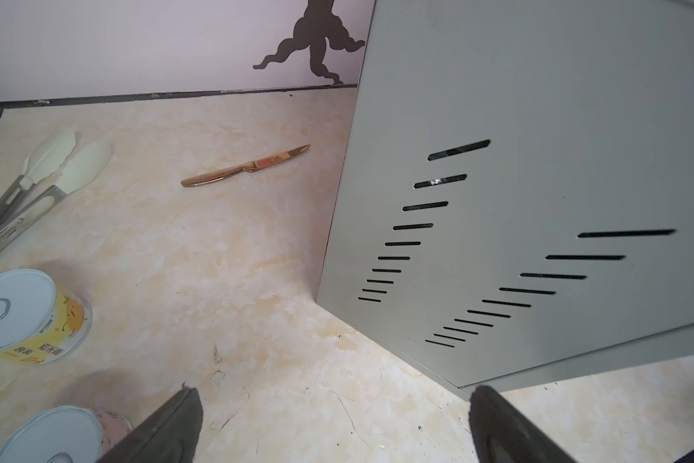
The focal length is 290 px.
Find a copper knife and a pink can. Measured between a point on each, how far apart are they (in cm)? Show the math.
Copper knife: pixel (246, 167), depth ≈ 46.2 cm
Pink can: pixel (52, 451), depth ≈ 21.9 cm
Offset in the image plane ≈ 27.5 cm
Depth offset = 46.2 - 21.9 = 24.3 cm
Total distance = √(offset in the image plane² + depth offset²) = √(27.5² + 24.3²) = 36.7 cm
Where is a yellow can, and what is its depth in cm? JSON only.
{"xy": [23, 316], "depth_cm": 26.3}
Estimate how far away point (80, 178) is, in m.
0.401
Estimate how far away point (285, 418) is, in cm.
30.0
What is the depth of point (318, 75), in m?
0.629
